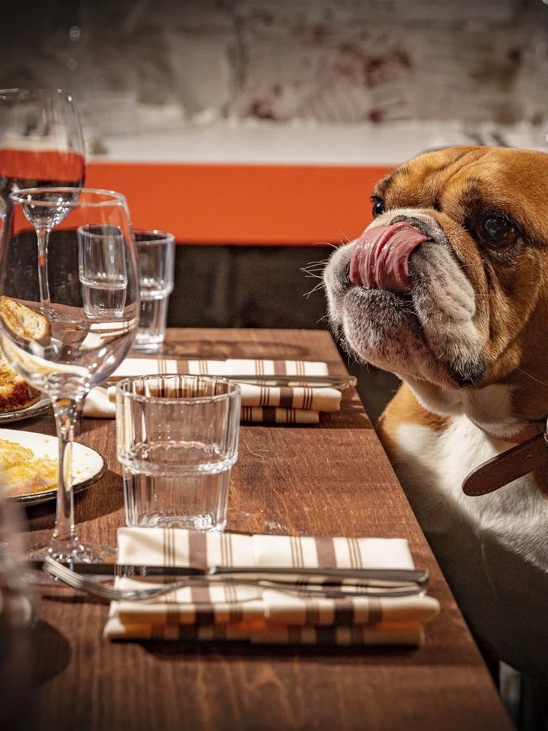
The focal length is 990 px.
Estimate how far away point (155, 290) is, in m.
1.606
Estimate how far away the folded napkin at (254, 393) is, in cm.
123.2
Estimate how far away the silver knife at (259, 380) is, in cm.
127.5
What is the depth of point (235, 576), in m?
0.720
